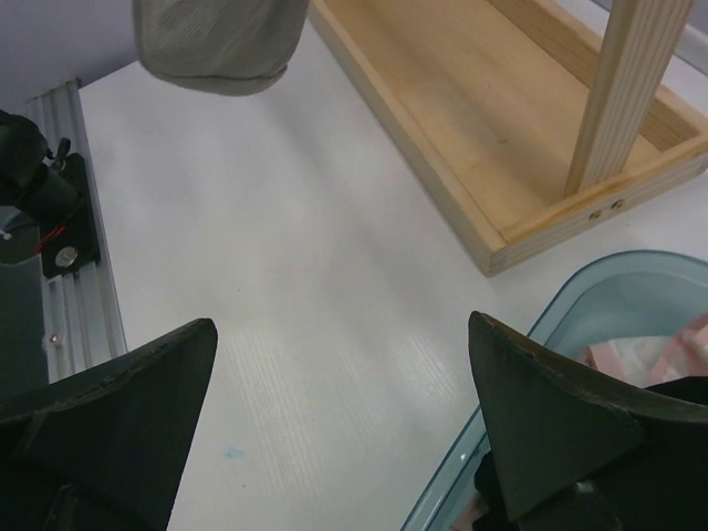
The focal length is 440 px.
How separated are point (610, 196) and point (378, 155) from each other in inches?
9.79

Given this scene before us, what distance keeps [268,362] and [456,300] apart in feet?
0.62

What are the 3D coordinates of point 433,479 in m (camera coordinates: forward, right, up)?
(0.270, 0.048, -0.131)

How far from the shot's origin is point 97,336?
477 mm

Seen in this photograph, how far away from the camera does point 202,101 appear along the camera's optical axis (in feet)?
2.06

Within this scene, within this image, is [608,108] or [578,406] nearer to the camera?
[578,406]

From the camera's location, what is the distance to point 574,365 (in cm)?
9.6

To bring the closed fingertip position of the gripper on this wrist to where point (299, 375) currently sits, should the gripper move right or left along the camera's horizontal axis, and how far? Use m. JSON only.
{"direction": "left", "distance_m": 0.048}

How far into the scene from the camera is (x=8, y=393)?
46.5 centimetres

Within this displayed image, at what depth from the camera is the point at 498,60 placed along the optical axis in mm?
543

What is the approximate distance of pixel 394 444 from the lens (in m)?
0.37

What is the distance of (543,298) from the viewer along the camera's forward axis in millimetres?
399

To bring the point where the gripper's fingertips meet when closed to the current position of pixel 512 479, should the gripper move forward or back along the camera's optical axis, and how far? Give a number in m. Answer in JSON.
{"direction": "back", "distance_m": 0.040}

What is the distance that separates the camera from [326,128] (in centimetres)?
55.2

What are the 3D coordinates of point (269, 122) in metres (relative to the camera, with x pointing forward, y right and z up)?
(0.580, -0.115, 0.195)

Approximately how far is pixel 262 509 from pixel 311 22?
0.65 metres

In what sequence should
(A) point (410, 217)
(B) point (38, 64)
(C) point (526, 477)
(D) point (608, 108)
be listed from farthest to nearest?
(B) point (38, 64)
(A) point (410, 217)
(D) point (608, 108)
(C) point (526, 477)

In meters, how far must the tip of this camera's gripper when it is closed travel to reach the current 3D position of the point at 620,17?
0.25

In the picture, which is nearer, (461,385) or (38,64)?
(461,385)

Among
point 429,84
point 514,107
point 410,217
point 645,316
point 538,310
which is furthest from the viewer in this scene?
point 429,84

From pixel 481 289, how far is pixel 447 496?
0.653 feet

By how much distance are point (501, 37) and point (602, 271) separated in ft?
1.28

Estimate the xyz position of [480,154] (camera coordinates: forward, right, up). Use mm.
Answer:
(482, 138, 126)

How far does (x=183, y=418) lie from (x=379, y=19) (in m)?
0.65

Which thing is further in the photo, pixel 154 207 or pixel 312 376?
pixel 154 207

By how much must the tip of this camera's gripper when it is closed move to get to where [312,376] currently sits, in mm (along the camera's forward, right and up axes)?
(259, -36, -82)

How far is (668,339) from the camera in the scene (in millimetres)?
325
